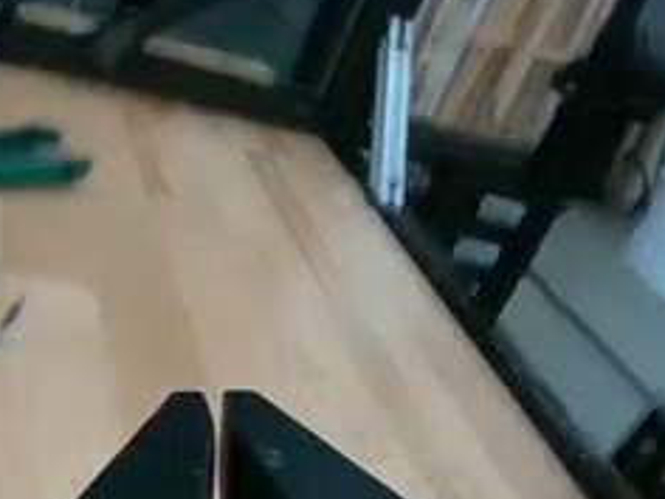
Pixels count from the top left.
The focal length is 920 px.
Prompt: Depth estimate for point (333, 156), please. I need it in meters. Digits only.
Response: 0.780

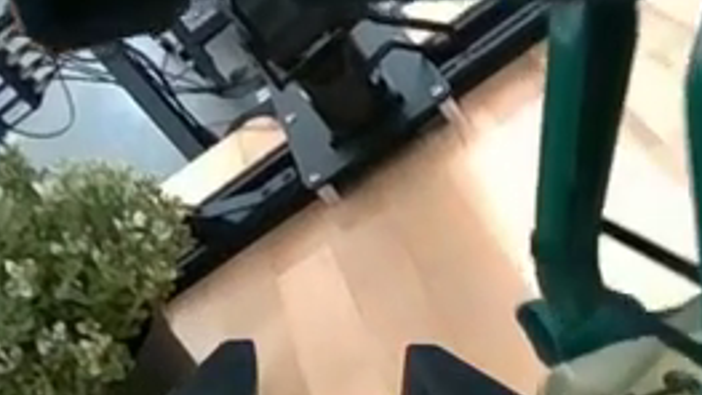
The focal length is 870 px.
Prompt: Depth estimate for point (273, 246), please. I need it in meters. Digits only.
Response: 0.657

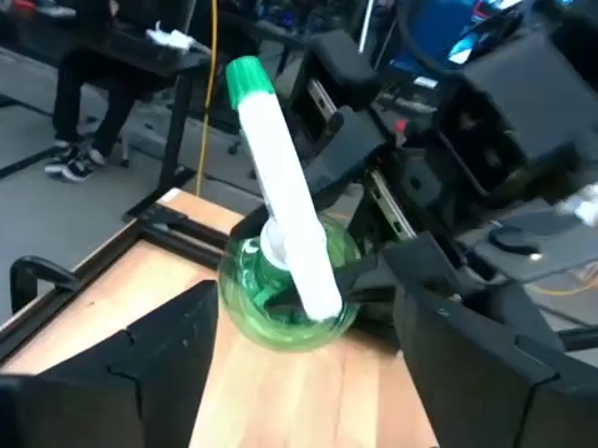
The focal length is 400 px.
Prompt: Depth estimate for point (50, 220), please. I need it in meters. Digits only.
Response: 1.757

